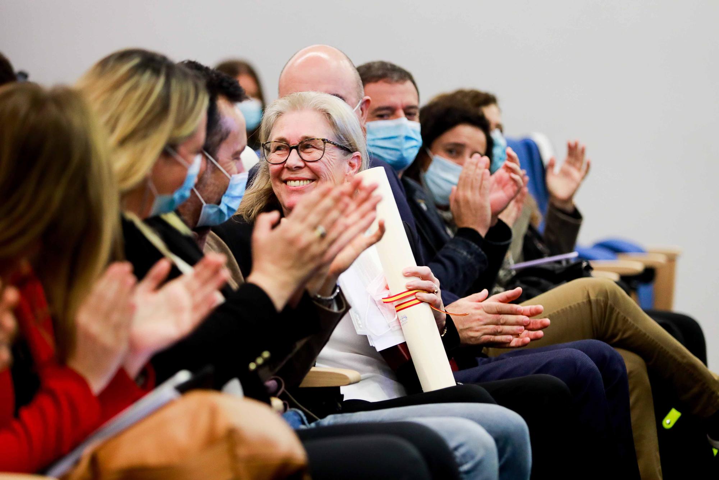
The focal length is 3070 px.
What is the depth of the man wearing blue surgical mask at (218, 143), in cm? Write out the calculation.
Edges: (204, 65), (203, 248)
True size ≈ 27.5 cm
Size in the image = √((204 - 203)² + (248 - 65)²) = 183 px
Distance = focal length · true size / size in the image = 3070 · 27.5 / 183 = 461.3 cm
